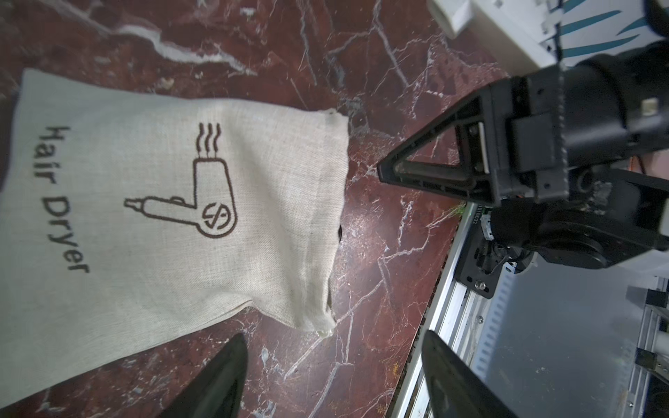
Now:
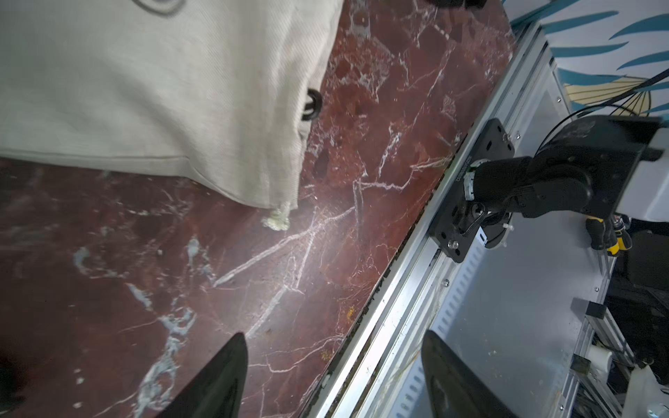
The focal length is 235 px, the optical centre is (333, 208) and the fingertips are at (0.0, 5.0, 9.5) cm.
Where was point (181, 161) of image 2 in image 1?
[248, 303]
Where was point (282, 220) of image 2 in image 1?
[326, 333]
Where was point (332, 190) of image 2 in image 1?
[361, 273]
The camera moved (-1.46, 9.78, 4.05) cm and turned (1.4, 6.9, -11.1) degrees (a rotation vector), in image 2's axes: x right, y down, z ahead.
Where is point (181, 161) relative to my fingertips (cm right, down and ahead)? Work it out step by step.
Match in image 1: (248, 303)
Lens distortion: small
Without the rotation = (248, 303) rotated by (-1.4, -6.9, 11.1) degrees = (195, 293)
Disparity in y = 293 - 161 = 132 px
Pixels from centre = 293 - 208 = 85 px
Depth = (focal length · move down - pixels from centre · move ahead) / disparity = (235 · 9.78 - 85 · 4.05) / 132 = (2298.3 - 344.25) / 132 = 1954.05 / 132 = 14.8 cm
Right of the camera ≈ -9.6 cm
Down from the camera ≈ -2.8 cm
Offset = (right, down, depth) - fingertips = (-9.6, -2.8, 14.8) - (0.0, 5.0, 9.5) = (-9.6, -7.8, 5.3) cm
If I closed now, would that point be between the fingertips? no
